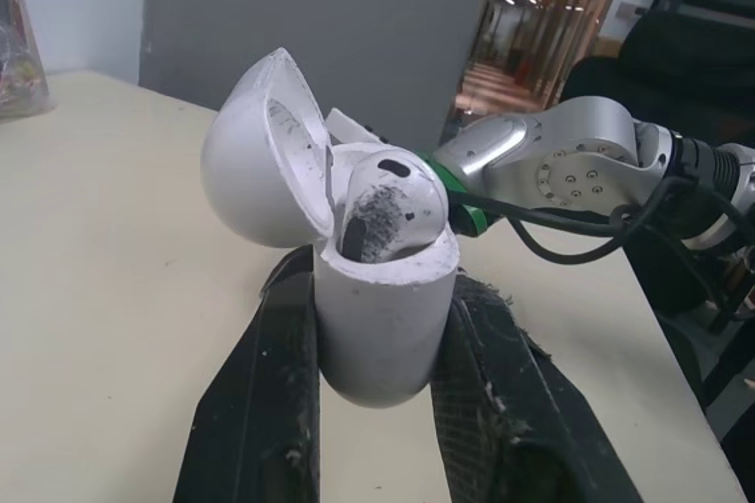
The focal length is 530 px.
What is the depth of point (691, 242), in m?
0.30
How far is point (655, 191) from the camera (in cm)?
28.1
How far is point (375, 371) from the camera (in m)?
0.07
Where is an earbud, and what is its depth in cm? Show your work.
Location: (398, 208)
Edge pixels: (394, 150), (394, 258)
Size in pixels = 258 - 150 = 108 px
True size ≈ 1.5 cm
Depth = focal length · true size / size in pixels = 530 · 1.5 / 108 = 7.4 cm
